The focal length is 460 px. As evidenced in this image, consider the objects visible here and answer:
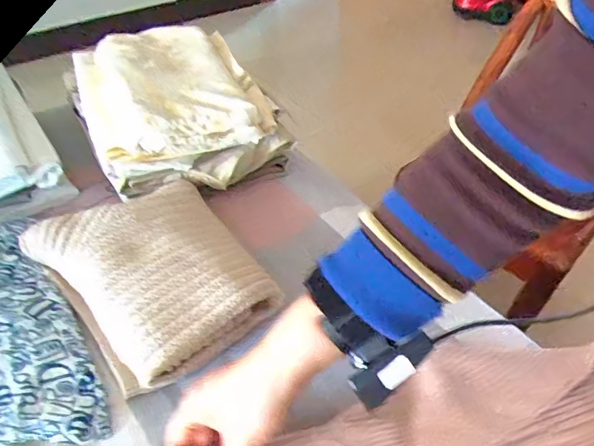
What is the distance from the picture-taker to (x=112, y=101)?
57.8 centimetres

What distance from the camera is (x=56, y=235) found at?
0.50 m

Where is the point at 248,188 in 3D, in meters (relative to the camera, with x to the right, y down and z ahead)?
(-0.066, -0.047, 0.623)

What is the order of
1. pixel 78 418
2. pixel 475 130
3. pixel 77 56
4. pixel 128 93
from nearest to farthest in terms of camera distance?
1. pixel 475 130
2. pixel 78 418
3. pixel 128 93
4. pixel 77 56

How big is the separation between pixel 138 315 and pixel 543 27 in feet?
3.24

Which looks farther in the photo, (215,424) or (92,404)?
(92,404)

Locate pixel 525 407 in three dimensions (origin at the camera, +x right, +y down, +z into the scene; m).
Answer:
(0.218, 0.176, 0.438)

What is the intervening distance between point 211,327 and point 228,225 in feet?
0.50

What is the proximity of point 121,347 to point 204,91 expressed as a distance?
1.080 ft

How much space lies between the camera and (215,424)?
1.143 ft

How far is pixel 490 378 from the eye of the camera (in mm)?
447

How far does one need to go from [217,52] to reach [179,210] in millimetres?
268

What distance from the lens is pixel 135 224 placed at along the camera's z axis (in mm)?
509

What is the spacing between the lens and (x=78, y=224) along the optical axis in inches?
19.87

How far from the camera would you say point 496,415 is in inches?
16.82

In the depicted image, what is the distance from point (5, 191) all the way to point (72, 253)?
5.06 inches

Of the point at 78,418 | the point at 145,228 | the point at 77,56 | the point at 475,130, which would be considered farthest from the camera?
the point at 77,56

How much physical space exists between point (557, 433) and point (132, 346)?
400 mm

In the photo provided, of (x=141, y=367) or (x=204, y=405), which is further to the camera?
(x=141, y=367)

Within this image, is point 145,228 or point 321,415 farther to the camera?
point 145,228

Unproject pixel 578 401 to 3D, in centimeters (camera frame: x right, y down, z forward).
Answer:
(27.8, 17.6, 45.3)

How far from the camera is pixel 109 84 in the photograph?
595mm

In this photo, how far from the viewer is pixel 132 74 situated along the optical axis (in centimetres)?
58.8
